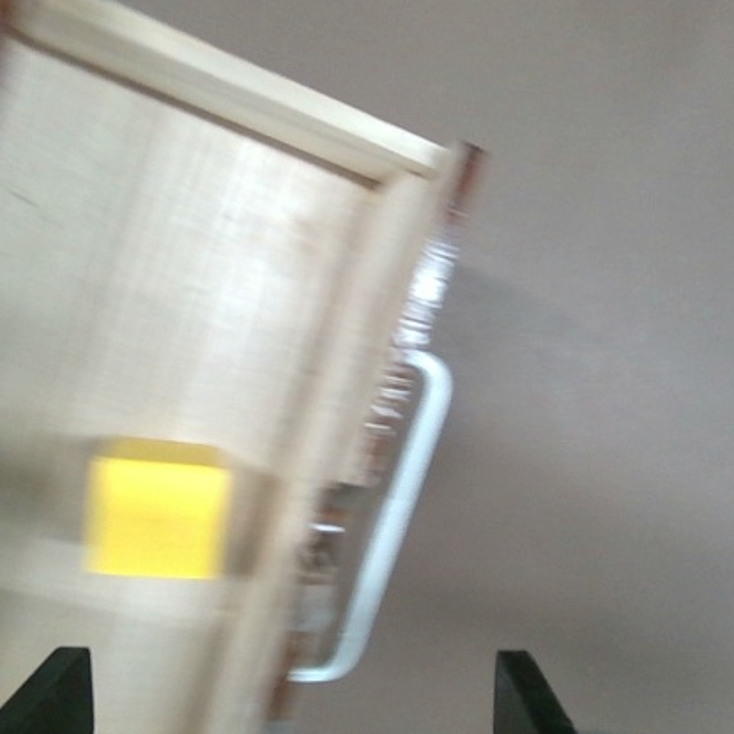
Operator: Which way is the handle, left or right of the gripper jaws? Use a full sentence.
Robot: Measured against the claw, the handle lies right.
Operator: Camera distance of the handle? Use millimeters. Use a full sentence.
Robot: The camera is separated from the handle by 336 millimeters.
